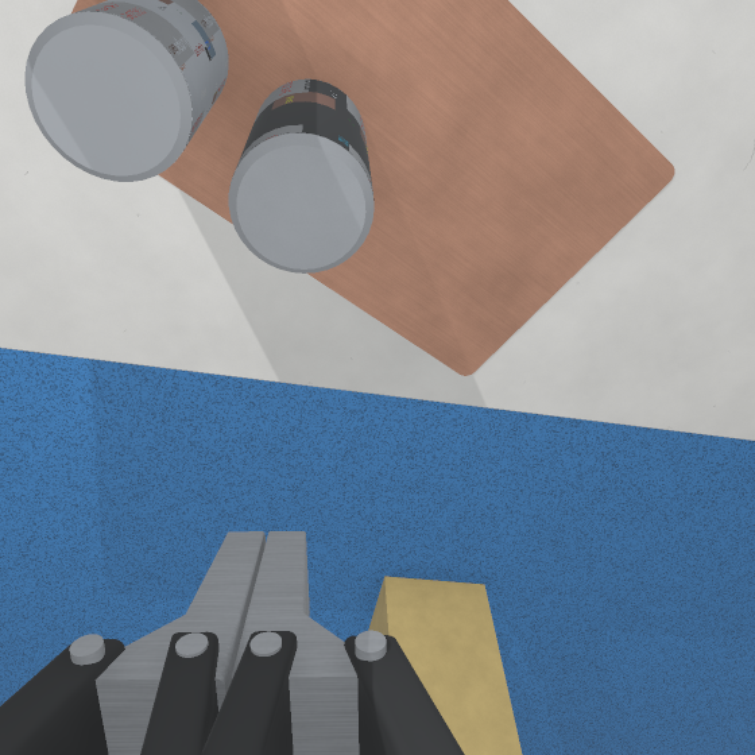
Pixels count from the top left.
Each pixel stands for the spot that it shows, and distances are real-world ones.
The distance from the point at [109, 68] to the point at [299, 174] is 3.3 in.
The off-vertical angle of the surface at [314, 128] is 1 degree.
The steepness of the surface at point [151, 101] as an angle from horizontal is 0 degrees.
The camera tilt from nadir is 35 degrees.
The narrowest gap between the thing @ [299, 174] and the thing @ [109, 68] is 0.9 in.
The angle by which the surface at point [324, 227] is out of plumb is 90 degrees.
